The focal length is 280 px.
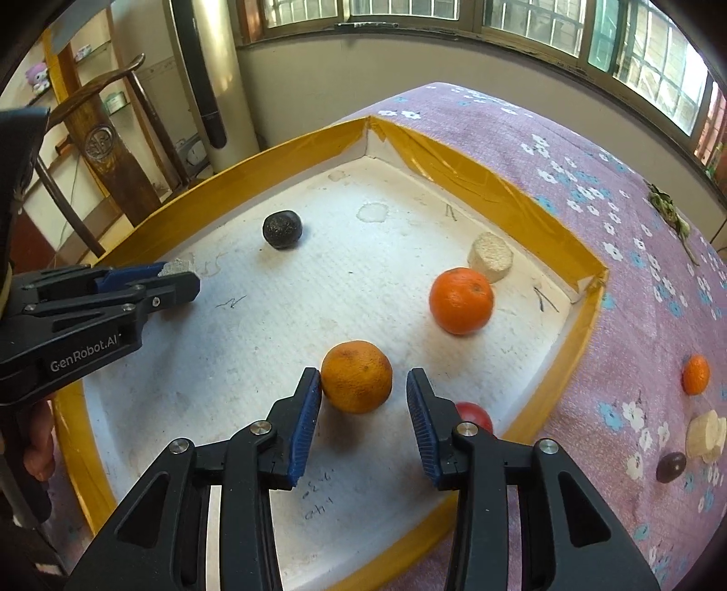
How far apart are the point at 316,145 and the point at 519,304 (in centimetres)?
19.2

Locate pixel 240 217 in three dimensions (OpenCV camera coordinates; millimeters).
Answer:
(-94, -67, 196)

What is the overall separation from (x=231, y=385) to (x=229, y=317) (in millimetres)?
42

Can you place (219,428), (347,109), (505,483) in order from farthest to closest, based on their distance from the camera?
(347,109), (219,428), (505,483)

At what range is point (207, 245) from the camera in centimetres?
18.3

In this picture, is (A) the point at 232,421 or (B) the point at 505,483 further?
(A) the point at 232,421

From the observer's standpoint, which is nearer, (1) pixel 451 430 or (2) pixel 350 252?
(1) pixel 451 430

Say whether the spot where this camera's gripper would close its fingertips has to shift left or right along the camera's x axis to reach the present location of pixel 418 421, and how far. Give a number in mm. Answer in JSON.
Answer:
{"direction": "right", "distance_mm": 20}

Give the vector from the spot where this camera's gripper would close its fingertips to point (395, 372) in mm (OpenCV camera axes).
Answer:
(16, -2, 9)

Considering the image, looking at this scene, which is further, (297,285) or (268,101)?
(268,101)

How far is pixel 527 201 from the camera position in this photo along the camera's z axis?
0.153 metres

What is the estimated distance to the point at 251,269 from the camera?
0.171 m

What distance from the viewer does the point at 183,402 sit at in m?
0.126

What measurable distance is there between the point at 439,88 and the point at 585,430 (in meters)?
0.555

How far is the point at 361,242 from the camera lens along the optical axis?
0.181m

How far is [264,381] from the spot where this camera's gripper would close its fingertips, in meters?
0.052

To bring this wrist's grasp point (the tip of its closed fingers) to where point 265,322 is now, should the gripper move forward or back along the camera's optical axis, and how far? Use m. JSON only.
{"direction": "forward", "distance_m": 0.023}

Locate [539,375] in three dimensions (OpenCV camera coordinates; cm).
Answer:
(9.8, 3.9, 12.7)

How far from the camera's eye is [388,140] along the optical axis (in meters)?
0.211

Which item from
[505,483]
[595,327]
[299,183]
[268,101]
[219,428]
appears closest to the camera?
[505,483]

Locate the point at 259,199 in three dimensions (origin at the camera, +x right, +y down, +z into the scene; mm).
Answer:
(-80, -82, 201)

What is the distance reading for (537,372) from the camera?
133 mm

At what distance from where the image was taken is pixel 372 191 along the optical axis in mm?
209

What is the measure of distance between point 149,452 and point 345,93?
1.546m

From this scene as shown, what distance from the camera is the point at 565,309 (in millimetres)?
154

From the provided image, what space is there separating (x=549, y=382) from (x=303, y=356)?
125 mm

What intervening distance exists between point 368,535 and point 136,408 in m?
0.149
